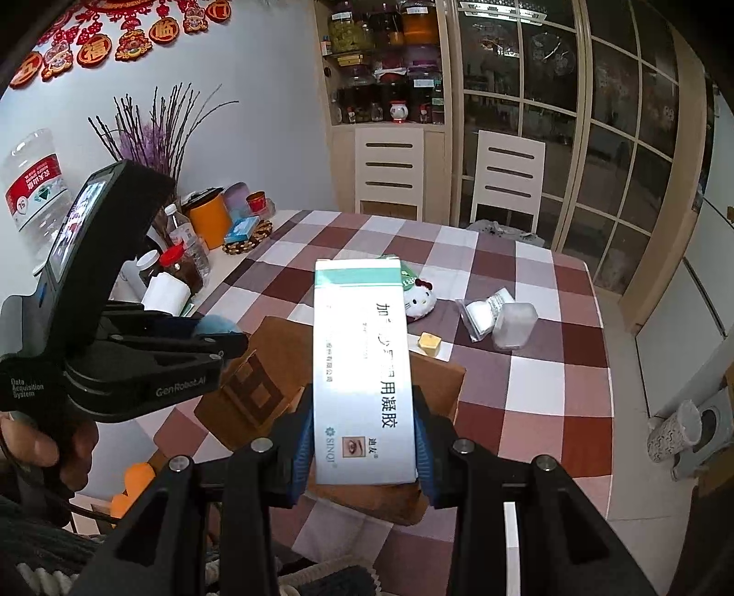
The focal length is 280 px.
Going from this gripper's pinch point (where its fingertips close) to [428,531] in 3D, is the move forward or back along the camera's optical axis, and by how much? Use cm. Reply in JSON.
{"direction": "forward", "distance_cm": 12.5}

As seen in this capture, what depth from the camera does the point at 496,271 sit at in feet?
1.819

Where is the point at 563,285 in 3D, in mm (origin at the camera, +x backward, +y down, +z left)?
(-474, -59, -421)

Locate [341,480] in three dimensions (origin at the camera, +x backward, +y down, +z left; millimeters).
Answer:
(-91, 61, 7)

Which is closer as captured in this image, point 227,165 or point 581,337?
point 581,337

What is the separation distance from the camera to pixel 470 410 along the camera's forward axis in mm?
366

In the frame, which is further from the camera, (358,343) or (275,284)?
(275,284)

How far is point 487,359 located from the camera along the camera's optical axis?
0.420 meters

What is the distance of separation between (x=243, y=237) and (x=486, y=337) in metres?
0.747

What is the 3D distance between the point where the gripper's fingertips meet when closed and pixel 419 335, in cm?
37.8

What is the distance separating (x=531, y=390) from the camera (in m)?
0.357

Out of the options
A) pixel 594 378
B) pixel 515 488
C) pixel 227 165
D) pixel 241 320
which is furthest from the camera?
pixel 227 165

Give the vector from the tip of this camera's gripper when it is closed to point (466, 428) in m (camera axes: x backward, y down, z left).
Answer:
(-0.217, 0.120, -0.144)

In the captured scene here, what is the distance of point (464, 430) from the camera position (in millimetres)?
345

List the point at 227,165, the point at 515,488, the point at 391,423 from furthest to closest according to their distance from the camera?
the point at 227,165
the point at 391,423
the point at 515,488

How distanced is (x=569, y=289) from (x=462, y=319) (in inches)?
9.87

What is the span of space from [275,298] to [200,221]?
46.5 cm

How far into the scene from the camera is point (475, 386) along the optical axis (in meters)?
0.392

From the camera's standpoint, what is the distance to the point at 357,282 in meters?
0.119

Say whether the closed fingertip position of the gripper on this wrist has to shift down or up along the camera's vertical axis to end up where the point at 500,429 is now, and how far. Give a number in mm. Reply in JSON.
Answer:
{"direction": "down", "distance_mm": 122}

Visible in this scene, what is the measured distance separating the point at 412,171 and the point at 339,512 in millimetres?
1421

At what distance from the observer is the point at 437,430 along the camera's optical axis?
0.292ft

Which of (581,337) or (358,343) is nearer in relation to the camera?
(358,343)

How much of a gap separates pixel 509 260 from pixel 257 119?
1212 millimetres

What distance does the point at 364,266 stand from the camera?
12.1 centimetres

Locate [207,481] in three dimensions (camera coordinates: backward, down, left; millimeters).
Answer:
(-62, 48, 44)

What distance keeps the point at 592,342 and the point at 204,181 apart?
51.06 inches
